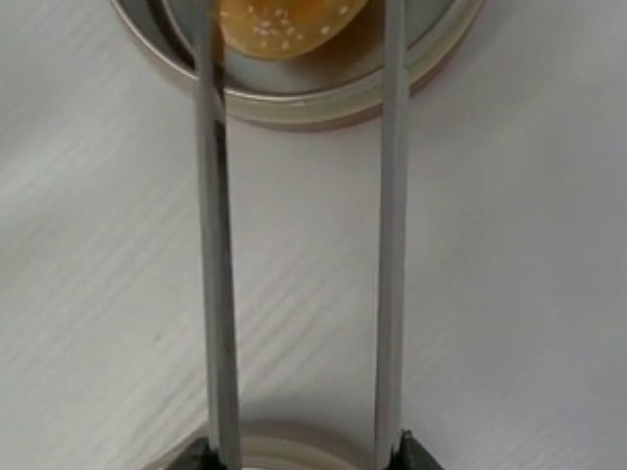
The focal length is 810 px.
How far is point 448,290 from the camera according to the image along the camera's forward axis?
0.270m

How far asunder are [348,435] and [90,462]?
0.308ft

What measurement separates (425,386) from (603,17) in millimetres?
131

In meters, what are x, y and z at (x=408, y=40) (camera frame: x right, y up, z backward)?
(0.029, 0.057, -0.251)

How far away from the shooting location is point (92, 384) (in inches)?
11.19

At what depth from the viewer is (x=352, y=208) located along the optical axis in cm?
27.4

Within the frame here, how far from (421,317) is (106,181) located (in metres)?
0.117

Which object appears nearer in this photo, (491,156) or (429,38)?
(429,38)

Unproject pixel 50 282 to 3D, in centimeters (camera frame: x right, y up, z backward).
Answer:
(-9.2, -1.7, -28.6)

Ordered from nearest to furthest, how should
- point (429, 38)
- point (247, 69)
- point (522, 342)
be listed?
point (429, 38)
point (247, 69)
point (522, 342)

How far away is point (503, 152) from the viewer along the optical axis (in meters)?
0.268

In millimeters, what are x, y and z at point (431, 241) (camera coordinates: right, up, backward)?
(39, -3, -271)

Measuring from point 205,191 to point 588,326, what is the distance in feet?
0.443

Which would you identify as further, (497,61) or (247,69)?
(497,61)

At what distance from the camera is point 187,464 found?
0.124 m

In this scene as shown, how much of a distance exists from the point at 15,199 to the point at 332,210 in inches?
4.37

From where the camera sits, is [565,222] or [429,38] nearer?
[429,38]

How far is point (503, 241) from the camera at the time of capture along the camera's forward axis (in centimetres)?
26.8

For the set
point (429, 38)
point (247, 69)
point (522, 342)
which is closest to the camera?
point (429, 38)

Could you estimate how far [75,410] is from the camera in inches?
11.21

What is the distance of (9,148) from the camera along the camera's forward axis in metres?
0.288

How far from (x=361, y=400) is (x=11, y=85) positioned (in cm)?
16.2

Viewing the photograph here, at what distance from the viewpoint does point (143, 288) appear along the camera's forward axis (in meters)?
0.282
